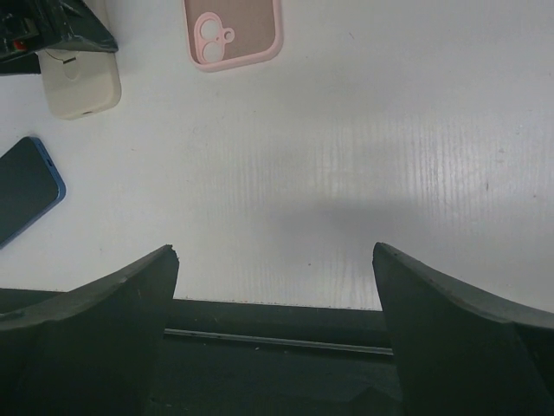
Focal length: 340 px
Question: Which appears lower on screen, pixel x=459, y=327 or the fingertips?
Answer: In the photo, pixel x=459, y=327 appears lower than the fingertips.

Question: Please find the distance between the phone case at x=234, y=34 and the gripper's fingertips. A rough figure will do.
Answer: Estimated at 0.19m.

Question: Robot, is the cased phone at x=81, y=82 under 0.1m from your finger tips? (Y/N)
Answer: N

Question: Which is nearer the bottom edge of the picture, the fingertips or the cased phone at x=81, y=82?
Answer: The fingertips are nearer the bottom of the picture than the cased phone at x=81, y=82.

